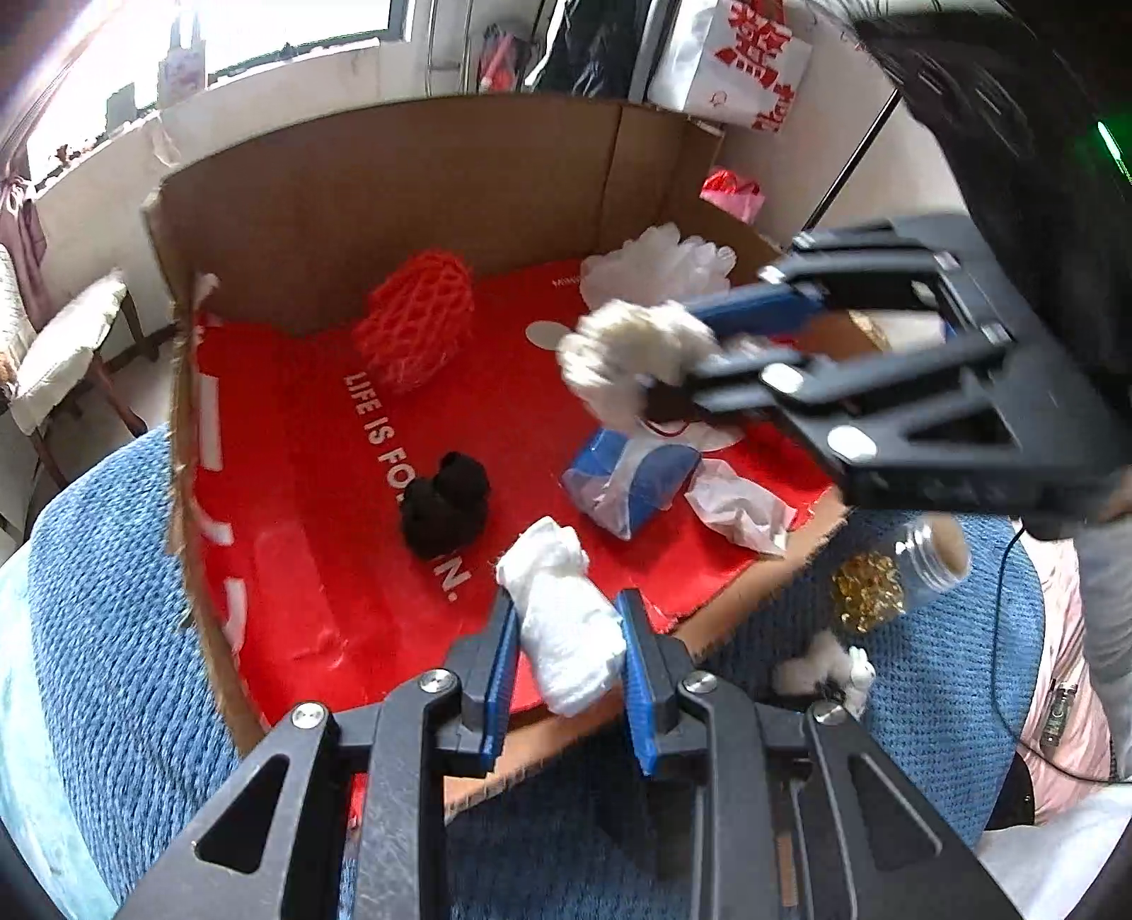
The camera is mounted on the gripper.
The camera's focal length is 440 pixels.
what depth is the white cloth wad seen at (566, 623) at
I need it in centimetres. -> Close to 11 centimetres.
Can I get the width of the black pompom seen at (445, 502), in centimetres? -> Approximately 4 centimetres.
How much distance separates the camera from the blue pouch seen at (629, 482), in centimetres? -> 18 centimetres or so.
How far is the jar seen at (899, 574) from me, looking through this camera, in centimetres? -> 16 centimetres from the camera.
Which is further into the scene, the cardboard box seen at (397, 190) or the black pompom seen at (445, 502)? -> The cardboard box, it's more distant.
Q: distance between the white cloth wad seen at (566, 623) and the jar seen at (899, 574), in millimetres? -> I'd say 171 millimetres.
